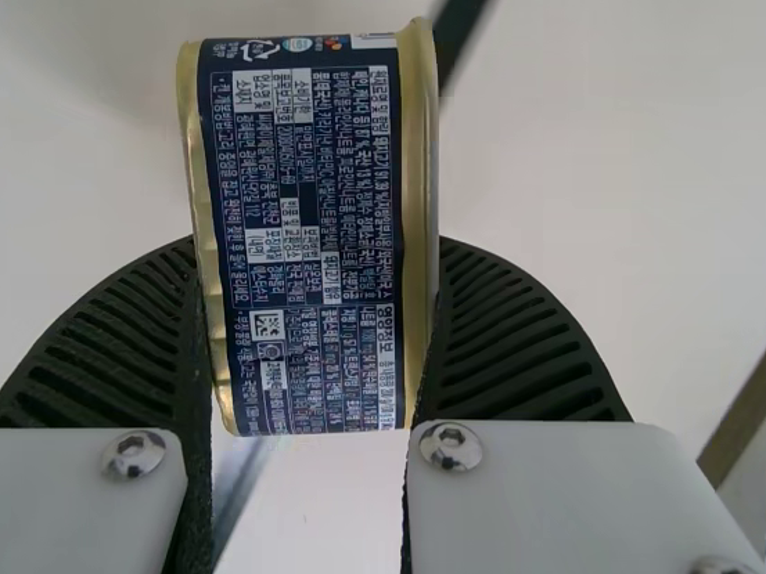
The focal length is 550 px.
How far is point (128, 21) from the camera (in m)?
0.168
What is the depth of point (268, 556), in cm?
25.8
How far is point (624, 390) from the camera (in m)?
0.320
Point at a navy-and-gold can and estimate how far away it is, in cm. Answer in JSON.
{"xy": [308, 130], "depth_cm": 9.6}
